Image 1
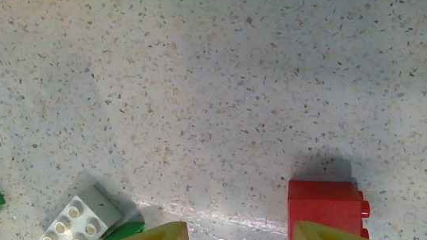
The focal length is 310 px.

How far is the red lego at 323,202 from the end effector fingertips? 3.3 inches.
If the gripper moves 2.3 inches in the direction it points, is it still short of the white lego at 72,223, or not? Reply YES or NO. YES.
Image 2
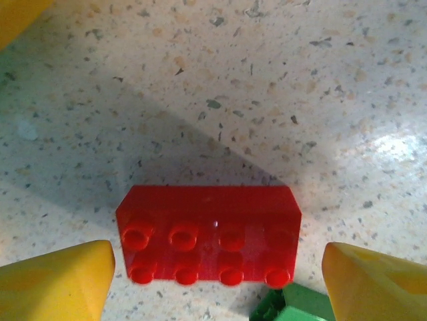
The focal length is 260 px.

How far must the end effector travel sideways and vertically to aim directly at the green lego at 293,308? 1.3 inches to the right, then 1.2 inches down.
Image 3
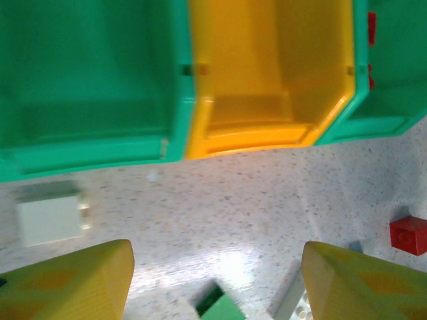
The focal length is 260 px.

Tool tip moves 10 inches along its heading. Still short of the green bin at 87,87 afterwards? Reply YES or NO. NO.
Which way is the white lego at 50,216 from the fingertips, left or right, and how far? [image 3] 4.7 inches to the left.
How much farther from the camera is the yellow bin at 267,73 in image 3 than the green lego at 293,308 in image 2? 5.5 inches.
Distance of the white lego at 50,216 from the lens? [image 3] 7.3 inches.
